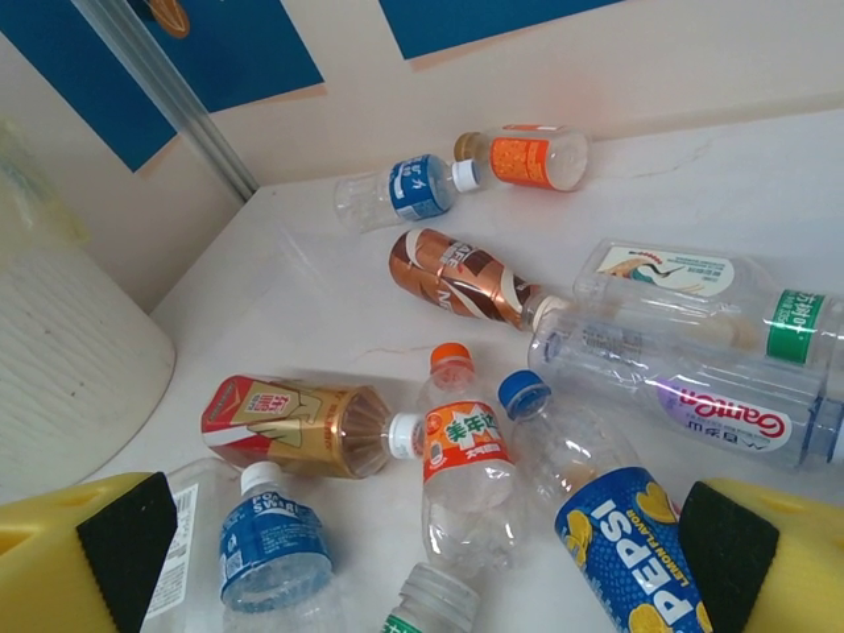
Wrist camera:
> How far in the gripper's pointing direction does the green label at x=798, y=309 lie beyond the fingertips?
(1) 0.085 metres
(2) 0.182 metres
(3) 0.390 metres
(2) 0.182 metres
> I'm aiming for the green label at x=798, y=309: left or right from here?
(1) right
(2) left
(1) right
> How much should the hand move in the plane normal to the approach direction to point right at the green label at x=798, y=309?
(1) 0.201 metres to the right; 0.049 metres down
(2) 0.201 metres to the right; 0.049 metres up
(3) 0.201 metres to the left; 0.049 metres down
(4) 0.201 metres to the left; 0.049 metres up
(1) 0.201 metres to the right; 0.049 metres down
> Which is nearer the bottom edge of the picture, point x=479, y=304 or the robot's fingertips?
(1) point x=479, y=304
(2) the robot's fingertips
(2) the robot's fingertips
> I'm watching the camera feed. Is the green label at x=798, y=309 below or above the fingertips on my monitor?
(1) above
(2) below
(1) above
